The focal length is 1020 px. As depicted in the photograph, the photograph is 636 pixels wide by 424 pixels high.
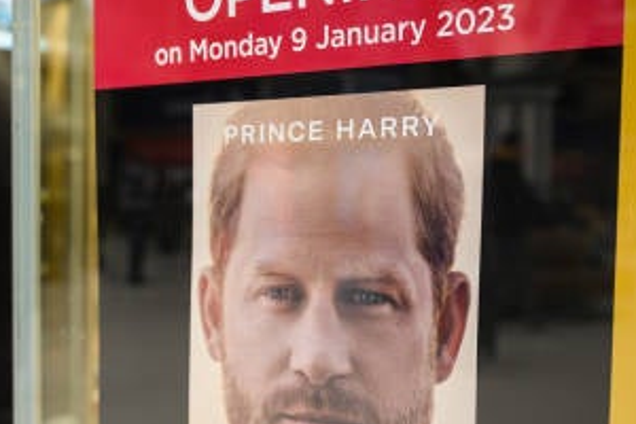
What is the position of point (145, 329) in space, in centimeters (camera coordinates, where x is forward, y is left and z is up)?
(136, 23, -16)

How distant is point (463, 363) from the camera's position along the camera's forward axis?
1.12m

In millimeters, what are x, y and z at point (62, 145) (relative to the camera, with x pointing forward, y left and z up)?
(1474, 375, 99)

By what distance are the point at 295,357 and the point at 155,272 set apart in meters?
0.24

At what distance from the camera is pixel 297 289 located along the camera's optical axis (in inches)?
48.6

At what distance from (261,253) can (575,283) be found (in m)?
0.38

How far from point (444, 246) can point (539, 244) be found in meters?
0.10

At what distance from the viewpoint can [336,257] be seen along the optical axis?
121 cm

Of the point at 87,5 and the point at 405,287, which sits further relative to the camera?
the point at 87,5

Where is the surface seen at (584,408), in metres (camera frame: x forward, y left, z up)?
(1.05, -0.27, -0.20)

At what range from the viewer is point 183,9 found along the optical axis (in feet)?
4.31

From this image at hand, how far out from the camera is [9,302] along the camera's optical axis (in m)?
1.65

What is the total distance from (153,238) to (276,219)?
205 mm

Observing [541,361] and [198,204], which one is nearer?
[541,361]

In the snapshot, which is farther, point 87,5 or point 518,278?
point 87,5

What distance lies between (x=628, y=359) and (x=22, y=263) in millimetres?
890

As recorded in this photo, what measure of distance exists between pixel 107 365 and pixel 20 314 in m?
0.20

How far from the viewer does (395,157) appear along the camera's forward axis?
1.16 m

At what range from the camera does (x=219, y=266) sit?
50.6 inches

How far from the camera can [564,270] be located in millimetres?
1062

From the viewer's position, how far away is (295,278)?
1236mm
